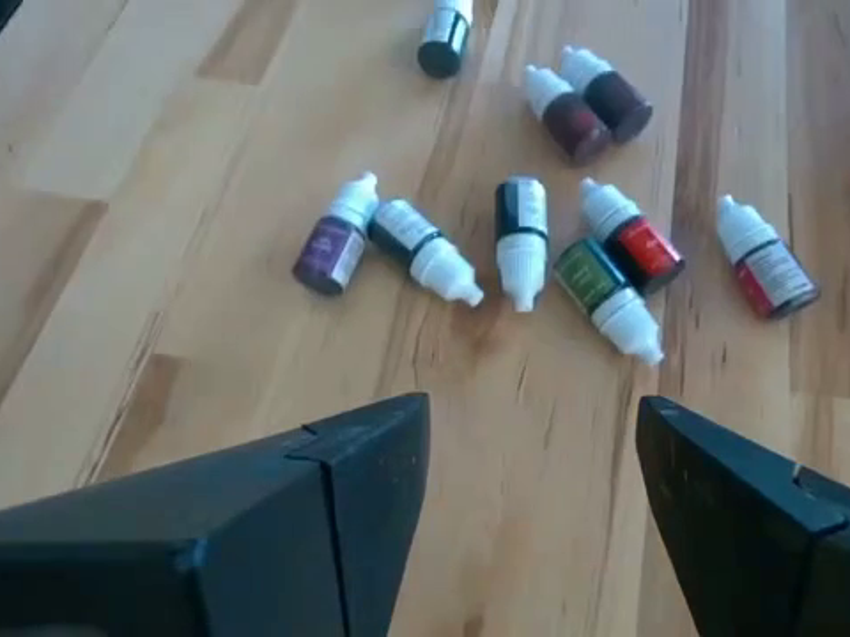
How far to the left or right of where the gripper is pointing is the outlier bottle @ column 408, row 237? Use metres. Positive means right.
-0.04
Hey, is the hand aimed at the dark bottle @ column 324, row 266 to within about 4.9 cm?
No
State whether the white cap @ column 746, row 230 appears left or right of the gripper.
right
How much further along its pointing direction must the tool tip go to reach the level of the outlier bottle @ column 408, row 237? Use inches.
4
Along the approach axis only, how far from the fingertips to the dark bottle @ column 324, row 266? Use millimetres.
94
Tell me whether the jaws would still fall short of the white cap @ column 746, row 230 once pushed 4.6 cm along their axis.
Yes
